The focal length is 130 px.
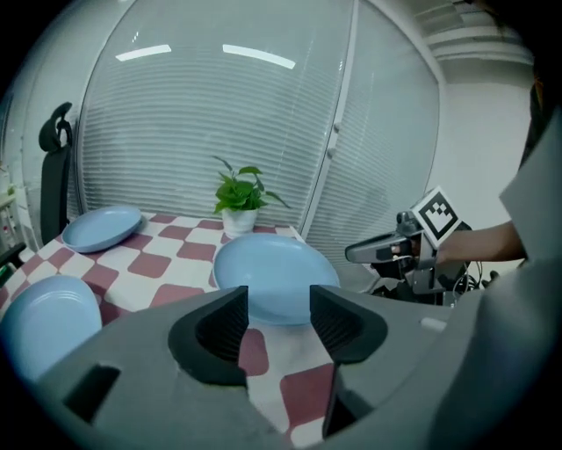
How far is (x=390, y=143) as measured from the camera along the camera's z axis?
52.5 centimetres

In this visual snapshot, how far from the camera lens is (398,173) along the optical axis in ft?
2.039

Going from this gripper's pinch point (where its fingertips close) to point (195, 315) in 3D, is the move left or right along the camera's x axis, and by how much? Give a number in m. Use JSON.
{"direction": "left", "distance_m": 0.046}

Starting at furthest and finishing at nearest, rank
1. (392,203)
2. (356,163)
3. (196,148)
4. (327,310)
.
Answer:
(392,203), (356,163), (196,148), (327,310)

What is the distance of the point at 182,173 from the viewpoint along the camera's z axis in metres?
0.377

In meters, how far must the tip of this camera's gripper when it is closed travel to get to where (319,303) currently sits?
0.034

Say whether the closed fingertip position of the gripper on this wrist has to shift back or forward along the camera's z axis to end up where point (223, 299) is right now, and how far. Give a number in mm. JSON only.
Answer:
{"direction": "back", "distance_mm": 44}

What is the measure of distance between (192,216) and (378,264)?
1.849 ft

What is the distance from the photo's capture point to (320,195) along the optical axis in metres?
0.541

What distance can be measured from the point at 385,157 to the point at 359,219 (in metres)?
0.364

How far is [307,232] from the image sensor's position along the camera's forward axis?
582mm

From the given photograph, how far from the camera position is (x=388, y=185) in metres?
0.634

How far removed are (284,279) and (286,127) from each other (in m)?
0.474

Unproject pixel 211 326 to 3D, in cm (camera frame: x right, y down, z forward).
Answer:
(-3.2, 4.8, 4.8)

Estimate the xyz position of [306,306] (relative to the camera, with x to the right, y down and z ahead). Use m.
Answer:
(0.043, 0.140, 0.200)

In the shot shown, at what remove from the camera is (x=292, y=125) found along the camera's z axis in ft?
1.329

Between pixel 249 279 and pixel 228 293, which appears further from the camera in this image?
pixel 249 279

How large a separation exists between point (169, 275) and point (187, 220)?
251 millimetres

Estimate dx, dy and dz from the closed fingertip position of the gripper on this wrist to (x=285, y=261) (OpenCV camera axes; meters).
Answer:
(0.003, 0.037, 0.198)

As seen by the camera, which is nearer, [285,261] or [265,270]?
[265,270]

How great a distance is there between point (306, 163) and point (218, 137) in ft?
1.080

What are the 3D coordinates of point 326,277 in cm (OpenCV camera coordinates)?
(9.6, 11.5, 26.3)

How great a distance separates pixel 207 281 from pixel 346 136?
0.666m

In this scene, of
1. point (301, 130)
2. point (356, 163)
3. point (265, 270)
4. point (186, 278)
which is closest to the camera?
point (186, 278)

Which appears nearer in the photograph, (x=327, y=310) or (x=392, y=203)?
(x=327, y=310)

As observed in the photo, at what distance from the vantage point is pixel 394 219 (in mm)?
781

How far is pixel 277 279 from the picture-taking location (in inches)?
10.02
